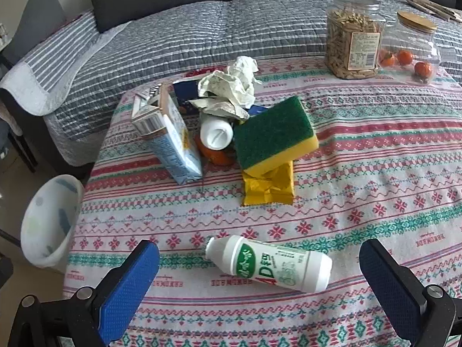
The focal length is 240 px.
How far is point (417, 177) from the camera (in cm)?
25.2
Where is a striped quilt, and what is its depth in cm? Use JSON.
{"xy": [411, 167], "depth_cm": 26.3}
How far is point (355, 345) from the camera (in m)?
0.16
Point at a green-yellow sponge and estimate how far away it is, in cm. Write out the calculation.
Position in the image: (279, 135)
Edge pixels: (237, 154), (309, 121)
Apparent size = √((309 − 237)² + (154 − 121)²) = 79 px
Actual size ≈ 8.5 cm
Distance = focal length × actual size / apparent size = 240 × 8.5 / 79 = 25.8 cm
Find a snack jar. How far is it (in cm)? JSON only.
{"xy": [355, 25], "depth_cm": 31.0}
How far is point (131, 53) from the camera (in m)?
0.47
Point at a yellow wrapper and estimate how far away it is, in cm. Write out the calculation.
Position in the image: (275, 186)
Edge pixels: (244, 184), (293, 183)
Apparent size = √((293 − 244)² + (184 − 183)²) = 49 px
Actual size ≈ 5.5 cm
Distance = focal length × actual size / apparent size = 240 × 5.5 / 49 = 26.9 cm
